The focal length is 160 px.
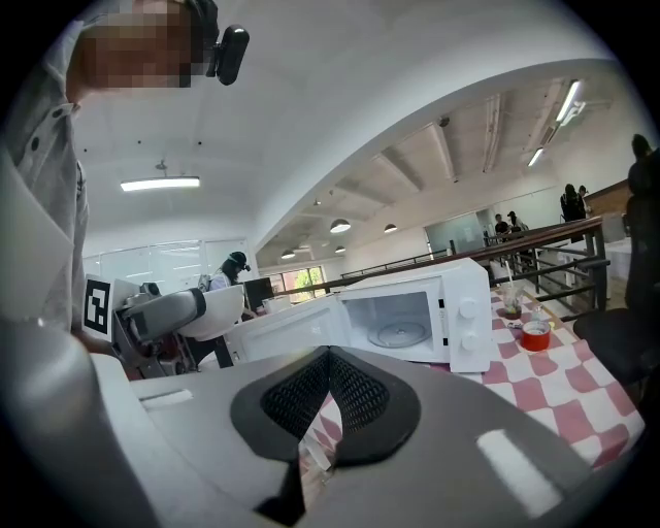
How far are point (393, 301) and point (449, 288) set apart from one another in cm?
39.9

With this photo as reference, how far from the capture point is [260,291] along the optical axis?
2.060 meters

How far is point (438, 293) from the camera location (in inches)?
14.10

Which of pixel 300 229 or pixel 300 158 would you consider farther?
pixel 300 229

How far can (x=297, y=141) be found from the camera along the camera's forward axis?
2102 millimetres

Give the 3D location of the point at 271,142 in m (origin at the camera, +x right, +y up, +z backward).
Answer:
(-1.190, 2.472, -2.549)

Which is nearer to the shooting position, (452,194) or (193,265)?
(193,265)

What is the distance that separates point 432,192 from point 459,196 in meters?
1.082

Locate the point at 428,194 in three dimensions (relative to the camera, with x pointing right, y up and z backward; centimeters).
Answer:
(401.3, 292.9, -547.4)

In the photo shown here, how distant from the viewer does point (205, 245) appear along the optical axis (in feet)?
9.825

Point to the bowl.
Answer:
(223, 309)

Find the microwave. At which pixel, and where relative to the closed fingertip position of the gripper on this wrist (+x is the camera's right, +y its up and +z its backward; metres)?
[413,317], offset (0.370, -0.176, -0.518)

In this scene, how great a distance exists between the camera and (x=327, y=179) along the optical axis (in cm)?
185.1

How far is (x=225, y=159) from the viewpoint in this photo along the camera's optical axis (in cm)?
245.8

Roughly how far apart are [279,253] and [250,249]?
2549 mm

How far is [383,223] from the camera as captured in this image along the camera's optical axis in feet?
22.115

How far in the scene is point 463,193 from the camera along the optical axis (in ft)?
14.902

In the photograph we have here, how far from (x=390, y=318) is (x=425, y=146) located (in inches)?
198.49

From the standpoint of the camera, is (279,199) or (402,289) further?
(279,199)
